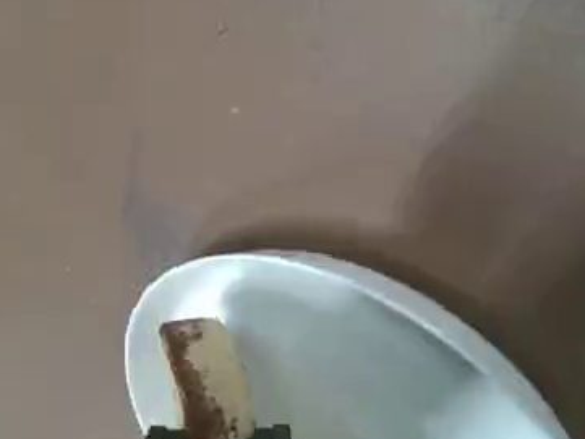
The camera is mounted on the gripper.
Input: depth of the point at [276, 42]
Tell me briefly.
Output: The point at [276, 42] appears at a camera distance of 17.0 cm.
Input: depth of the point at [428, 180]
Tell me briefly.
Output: The point at [428, 180] appears at a camera distance of 16.3 cm.
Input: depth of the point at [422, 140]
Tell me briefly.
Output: The point at [422, 140] appears at a camera distance of 15.9 cm.
